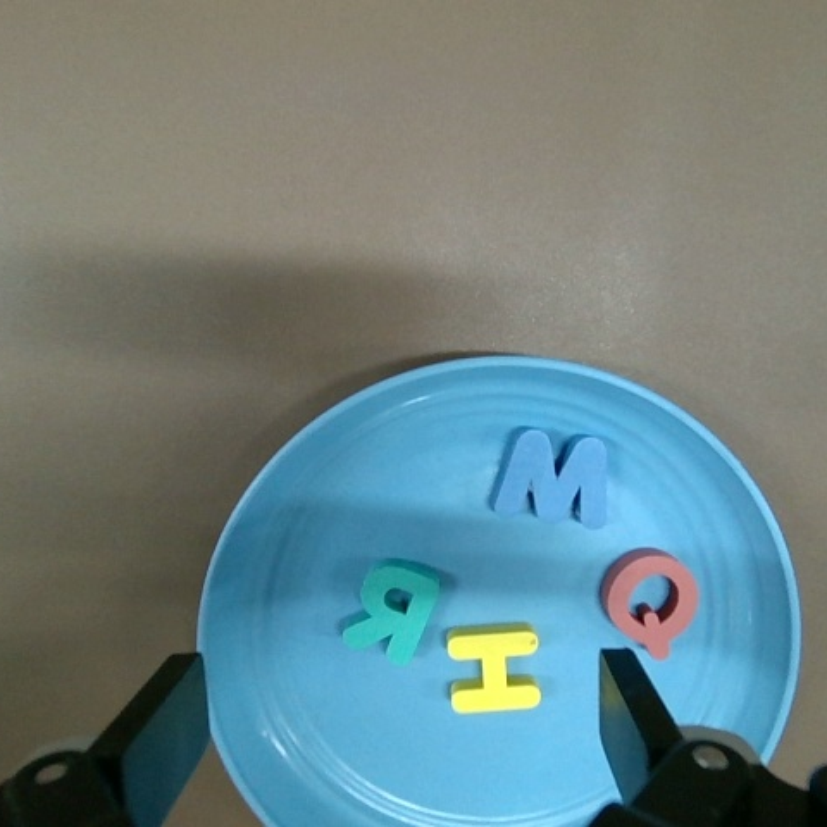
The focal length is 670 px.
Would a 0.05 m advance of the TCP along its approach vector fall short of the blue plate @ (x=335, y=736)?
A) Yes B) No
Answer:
A) Yes
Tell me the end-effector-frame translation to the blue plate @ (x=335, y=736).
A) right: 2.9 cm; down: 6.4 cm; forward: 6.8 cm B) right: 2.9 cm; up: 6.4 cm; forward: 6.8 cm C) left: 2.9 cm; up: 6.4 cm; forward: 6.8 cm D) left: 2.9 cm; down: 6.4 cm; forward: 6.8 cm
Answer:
D) left: 2.9 cm; down: 6.4 cm; forward: 6.8 cm
